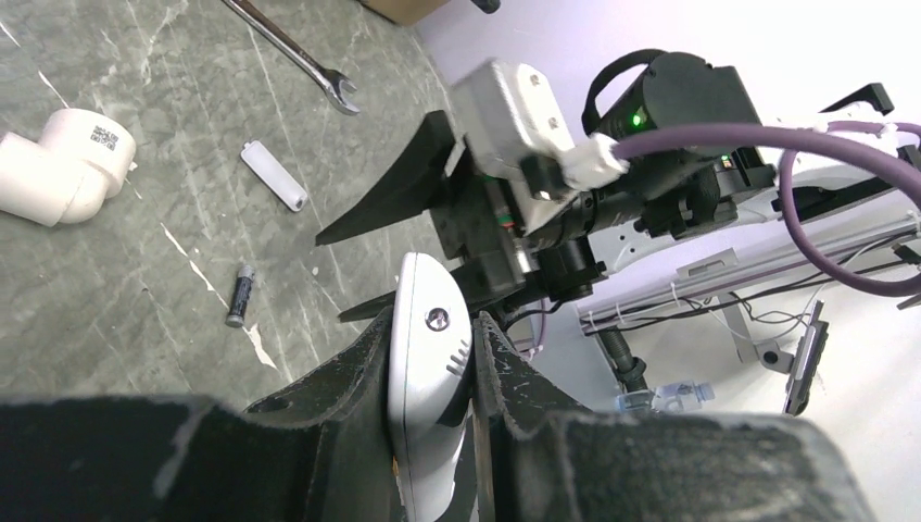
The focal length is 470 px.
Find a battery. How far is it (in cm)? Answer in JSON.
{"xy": [248, 272], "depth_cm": 31.4}
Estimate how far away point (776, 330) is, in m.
0.866
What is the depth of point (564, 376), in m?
0.765
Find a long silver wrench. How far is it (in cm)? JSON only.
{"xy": [330, 78], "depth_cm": 48.1}
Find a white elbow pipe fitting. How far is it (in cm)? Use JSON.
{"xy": [62, 173], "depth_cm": 21.3}
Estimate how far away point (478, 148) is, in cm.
18.7
